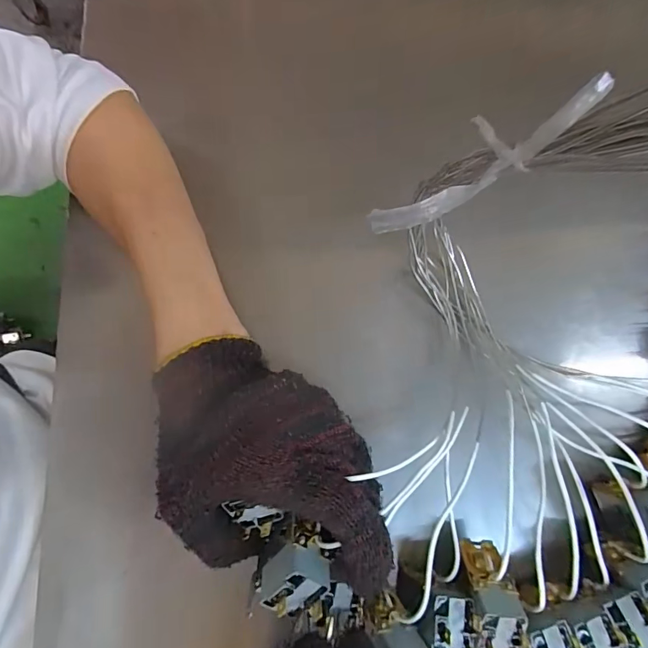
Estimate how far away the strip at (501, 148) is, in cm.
18.7
